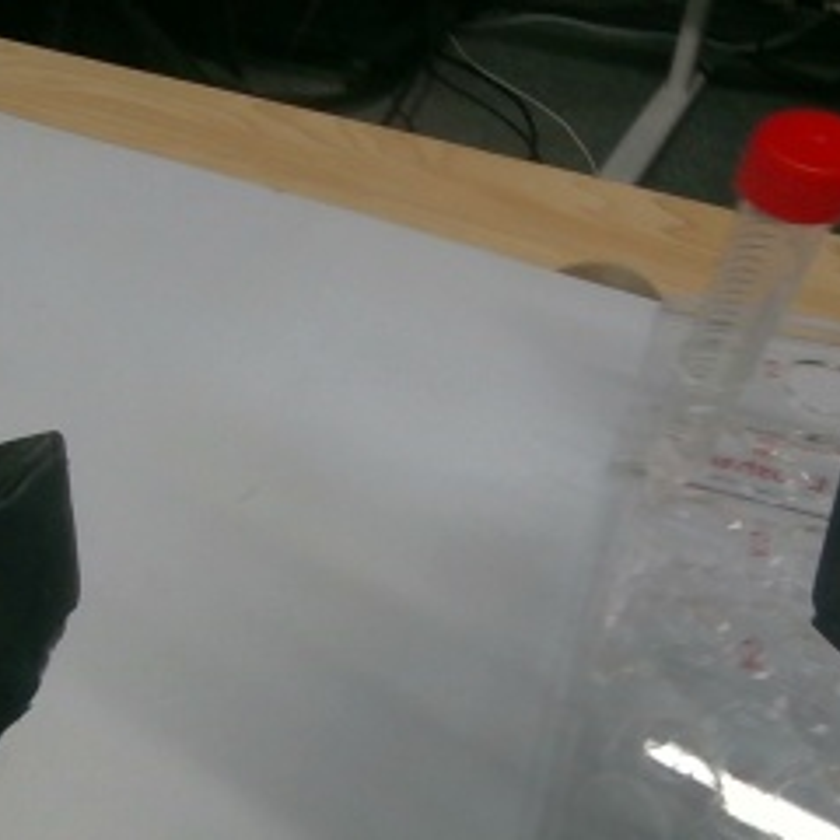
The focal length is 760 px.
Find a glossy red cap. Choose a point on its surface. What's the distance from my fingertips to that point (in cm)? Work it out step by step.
Where the fingertips would meet: pixel (426, 463), depth ~ 11.2 cm
Glossy red cap: pixel (813, 155), depth ~ 13.3 cm
Forward = object depth - fingertip depth = 13.3 - 11.2 = 2.1 cm
Right of the fingertips ~ 7.0 cm
Down from the fingertips ~ -5.3 cm
Distance = sqrt(forward**2 + right**2 + down**2) = sqrt(2.1**2 + 7.0**2 + (-5.3)**2) = 9.0 cm
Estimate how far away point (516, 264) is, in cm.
31.2
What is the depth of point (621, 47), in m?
1.676
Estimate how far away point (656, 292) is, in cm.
32.3
